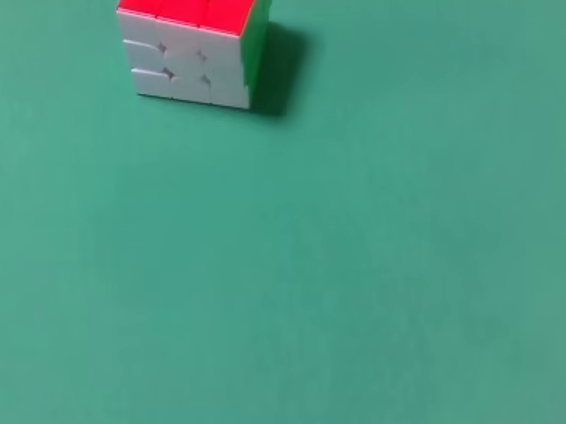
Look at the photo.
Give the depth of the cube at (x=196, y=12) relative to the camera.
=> 37.4 cm
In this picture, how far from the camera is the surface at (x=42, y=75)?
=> 42.9 cm
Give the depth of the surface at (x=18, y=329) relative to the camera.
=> 36.8 cm
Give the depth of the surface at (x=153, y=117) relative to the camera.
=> 41.9 cm
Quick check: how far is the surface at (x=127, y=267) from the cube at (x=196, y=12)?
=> 11.1 cm
